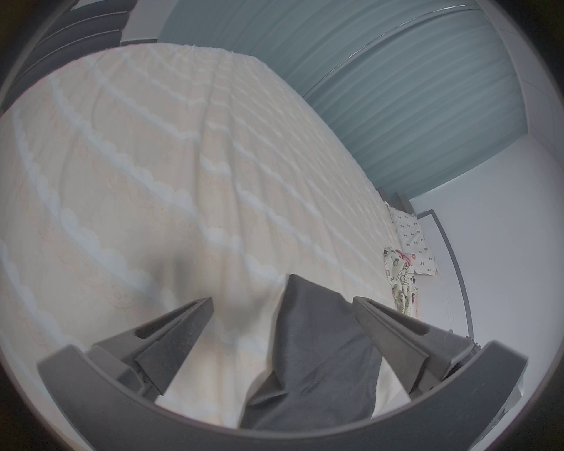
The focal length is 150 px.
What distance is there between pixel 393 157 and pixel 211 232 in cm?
177.2

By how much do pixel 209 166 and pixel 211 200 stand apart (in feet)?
0.149

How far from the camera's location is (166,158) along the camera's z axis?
0.128 meters

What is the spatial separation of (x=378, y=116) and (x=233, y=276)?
1592mm

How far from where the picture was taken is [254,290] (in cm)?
14.6

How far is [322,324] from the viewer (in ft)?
0.530

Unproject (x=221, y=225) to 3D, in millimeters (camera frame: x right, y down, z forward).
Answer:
(-60, 0, 146)

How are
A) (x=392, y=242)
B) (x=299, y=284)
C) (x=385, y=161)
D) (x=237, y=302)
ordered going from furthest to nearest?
(x=385, y=161) → (x=392, y=242) → (x=299, y=284) → (x=237, y=302)

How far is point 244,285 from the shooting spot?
0.463ft

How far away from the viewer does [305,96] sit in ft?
3.367

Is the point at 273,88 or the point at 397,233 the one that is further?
the point at 397,233

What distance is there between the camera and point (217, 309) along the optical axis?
11.5cm

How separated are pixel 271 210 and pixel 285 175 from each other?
3.79 inches

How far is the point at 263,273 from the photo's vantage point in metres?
0.162

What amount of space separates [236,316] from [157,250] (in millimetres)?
88

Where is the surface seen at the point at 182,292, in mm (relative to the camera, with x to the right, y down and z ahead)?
(-78, 53, 102)

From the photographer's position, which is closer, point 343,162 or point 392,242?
point 343,162

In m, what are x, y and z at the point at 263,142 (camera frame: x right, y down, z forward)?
(-0.034, -0.157, 0.265)

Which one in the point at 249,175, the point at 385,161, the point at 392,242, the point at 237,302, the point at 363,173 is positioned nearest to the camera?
the point at 237,302

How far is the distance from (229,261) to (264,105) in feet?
1.391

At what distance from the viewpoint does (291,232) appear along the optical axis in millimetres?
221

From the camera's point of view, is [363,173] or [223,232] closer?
[223,232]

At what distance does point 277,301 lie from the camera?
0.518 feet
